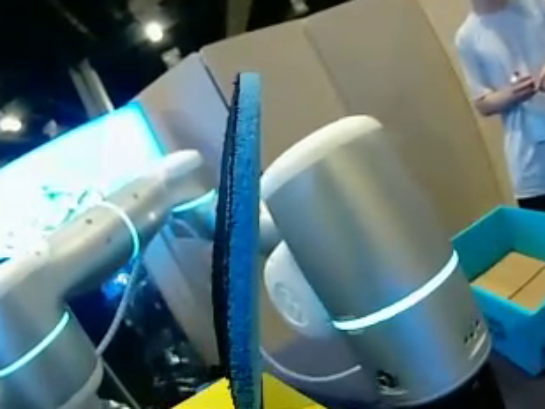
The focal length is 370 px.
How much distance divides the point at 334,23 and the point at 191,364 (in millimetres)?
2356

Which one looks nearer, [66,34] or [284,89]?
[284,89]

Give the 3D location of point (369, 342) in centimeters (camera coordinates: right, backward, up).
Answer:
(6.1, -21.3, -8.4)

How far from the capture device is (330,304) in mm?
228

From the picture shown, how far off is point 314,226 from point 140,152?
183.6cm

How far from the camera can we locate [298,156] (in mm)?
216

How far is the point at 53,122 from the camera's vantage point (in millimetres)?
4506

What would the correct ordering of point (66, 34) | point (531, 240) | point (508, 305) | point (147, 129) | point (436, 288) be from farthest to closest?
point (66, 34) → point (147, 129) → point (531, 240) → point (508, 305) → point (436, 288)

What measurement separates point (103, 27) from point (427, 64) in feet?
12.929

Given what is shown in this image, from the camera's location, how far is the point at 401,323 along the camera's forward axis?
0.653 feet

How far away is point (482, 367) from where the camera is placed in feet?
0.703

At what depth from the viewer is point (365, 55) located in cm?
210.5

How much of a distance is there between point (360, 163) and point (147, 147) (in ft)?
6.099

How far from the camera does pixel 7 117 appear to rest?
4.248 m

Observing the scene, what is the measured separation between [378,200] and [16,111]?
223.24 inches

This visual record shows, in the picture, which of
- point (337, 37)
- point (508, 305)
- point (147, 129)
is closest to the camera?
point (508, 305)

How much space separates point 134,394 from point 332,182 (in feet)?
7.879

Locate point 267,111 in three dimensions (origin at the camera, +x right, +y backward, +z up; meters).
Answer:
(-0.025, -1.924, 0.491)

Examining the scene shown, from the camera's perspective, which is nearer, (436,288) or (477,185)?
(436,288)

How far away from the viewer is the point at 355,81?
2118 millimetres

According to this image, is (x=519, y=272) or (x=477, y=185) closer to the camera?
(x=519, y=272)

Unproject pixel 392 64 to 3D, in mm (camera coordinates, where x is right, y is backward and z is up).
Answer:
(749, -2121, 882)

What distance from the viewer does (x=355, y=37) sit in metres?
2.090
